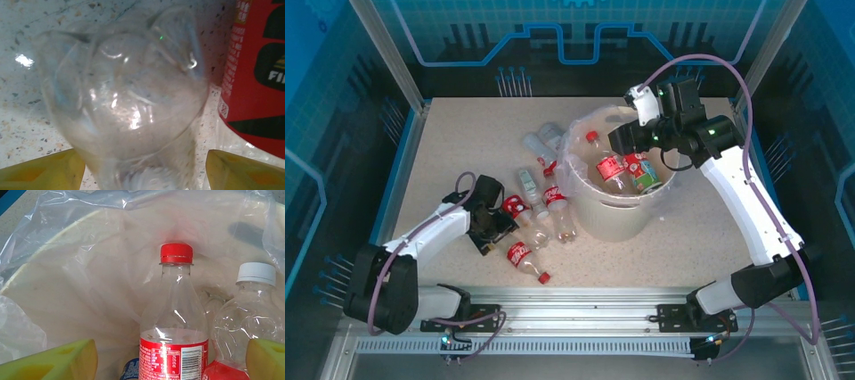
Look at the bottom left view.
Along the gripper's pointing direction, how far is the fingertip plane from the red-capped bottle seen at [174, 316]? Approximately 3.4 inches.
